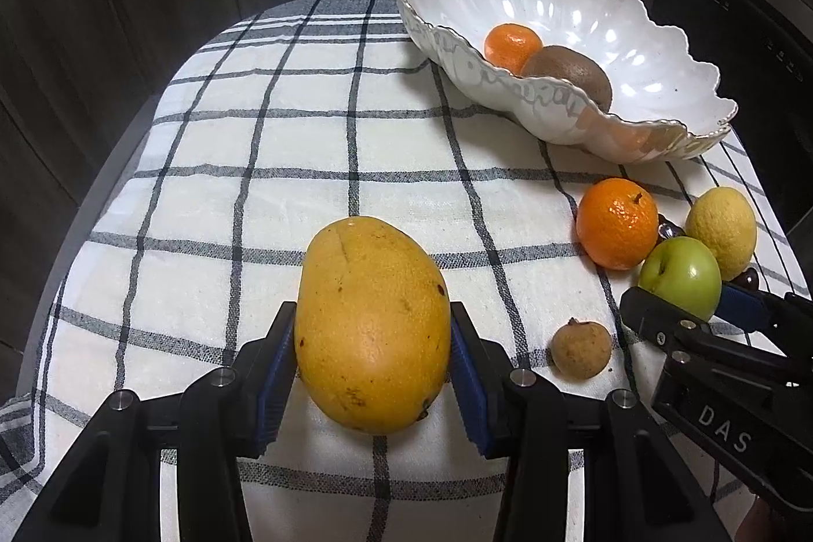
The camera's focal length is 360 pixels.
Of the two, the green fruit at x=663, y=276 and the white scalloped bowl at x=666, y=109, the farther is the white scalloped bowl.
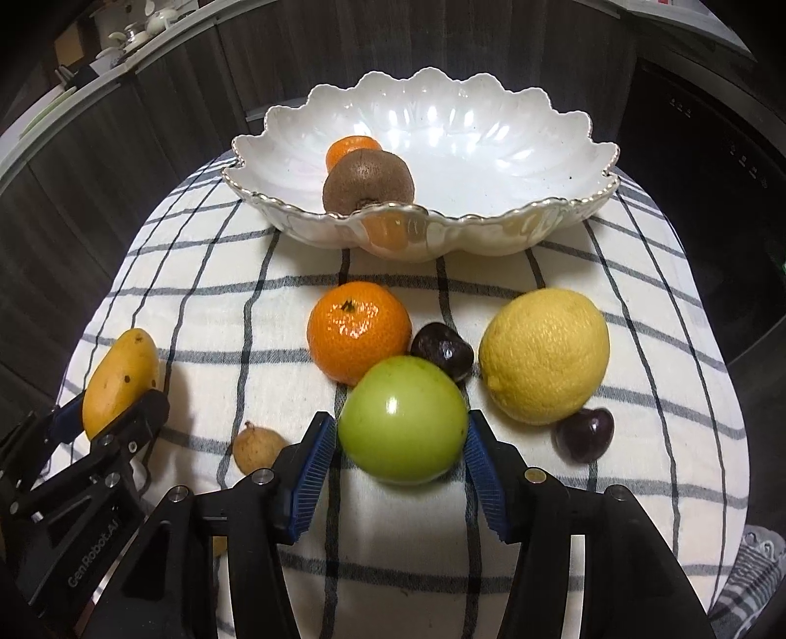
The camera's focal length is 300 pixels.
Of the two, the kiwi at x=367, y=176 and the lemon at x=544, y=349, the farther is the kiwi.
